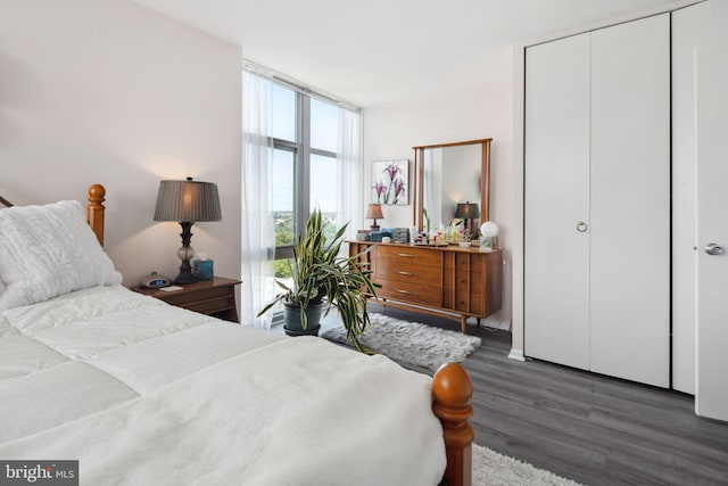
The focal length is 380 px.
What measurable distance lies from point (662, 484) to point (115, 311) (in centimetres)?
238

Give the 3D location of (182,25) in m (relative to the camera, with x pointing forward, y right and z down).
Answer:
(2.76, -1.32, -1.58)

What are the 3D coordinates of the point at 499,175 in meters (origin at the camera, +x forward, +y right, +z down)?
(3.87, 1.39, -0.68)

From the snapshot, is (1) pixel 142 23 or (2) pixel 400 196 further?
(2) pixel 400 196

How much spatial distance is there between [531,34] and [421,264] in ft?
6.97

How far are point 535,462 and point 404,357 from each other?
1.32 meters

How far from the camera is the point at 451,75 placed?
3.73 metres

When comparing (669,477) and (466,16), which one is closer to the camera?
(669,477)

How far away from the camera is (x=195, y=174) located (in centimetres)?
290

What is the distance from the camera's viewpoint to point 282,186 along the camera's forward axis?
13.1 feet

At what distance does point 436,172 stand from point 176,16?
278 centimetres

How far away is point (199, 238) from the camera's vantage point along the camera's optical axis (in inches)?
117

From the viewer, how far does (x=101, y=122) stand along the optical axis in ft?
7.75

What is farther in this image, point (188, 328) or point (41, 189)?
point (41, 189)

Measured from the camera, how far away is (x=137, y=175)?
2557 mm

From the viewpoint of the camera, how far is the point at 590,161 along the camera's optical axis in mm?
2697

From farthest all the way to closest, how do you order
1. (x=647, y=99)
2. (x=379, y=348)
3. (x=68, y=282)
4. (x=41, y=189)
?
(x=379, y=348) > (x=647, y=99) > (x=41, y=189) > (x=68, y=282)

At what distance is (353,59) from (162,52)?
1.54 meters

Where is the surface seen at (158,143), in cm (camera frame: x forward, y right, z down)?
(266, -144, -69)

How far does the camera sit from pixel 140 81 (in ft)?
8.32

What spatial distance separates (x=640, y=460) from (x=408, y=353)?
1589mm

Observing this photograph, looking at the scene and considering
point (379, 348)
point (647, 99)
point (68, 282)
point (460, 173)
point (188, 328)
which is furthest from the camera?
point (460, 173)

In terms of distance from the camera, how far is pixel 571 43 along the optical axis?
2768 mm
